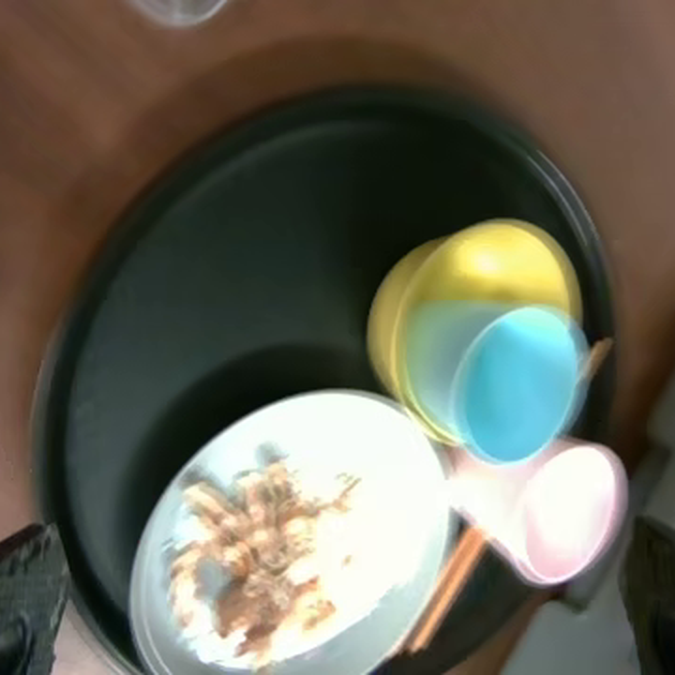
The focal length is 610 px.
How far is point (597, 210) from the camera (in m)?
0.416
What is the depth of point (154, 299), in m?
0.284
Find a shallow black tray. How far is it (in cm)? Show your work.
Pixel: (216, 321)
Edge pixels: (40, 499), (535, 150)
Span in pixels = √((535 − 40)² + (499 − 150)²) = 606 px
Actual span ≈ 31.5 cm
Distance = focal length × actual span ÷ span in pixels = 610 × 31.5 ÷ 606 = 31.7 cm
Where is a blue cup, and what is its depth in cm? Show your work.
Pixel: (494, 355)
Edge pixels: (409, 376), (581, 389)
Span in pixels = √((581 − 409)² + (389 − 376)²) = 172 px
Actual span ≈ 8.7 cm
Distance = focal length × actual span ÷ span in pixels = 610 × 8.7 ÷ 172 = 30.9 cm
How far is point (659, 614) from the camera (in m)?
0.085
